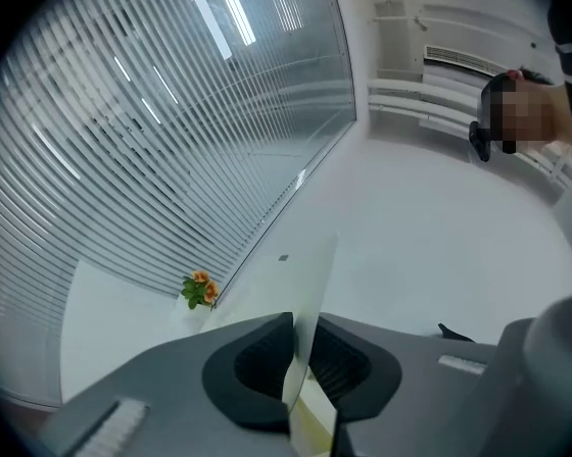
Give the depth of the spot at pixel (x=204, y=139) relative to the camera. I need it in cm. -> about 39.5 cm
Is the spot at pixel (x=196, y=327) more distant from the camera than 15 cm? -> yes
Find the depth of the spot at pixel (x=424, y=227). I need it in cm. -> about 70.5 cm
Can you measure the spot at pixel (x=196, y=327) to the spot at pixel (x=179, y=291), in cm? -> about 17.7 cm
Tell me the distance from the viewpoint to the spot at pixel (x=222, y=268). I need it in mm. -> about 613 mm
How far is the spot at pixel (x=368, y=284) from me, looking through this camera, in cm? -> about 67.4 cm
